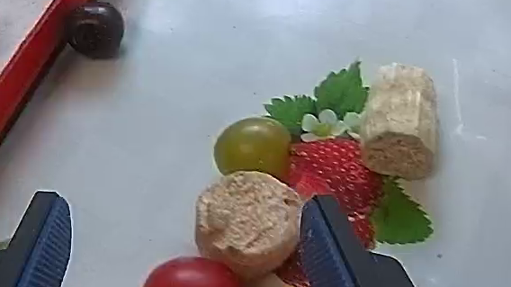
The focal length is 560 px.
1. Which way, left or right, should the dark round fruit at (94,25) be pushed, as seen from the camera, to bring it to the middle of the picture?
A. right
B. left
A
2. Which one, the green fruit at (255,143) or the dark round fruit at (94,25), is not the leftmost of the two?
A. the dark round fruit
B. the green fruit
B
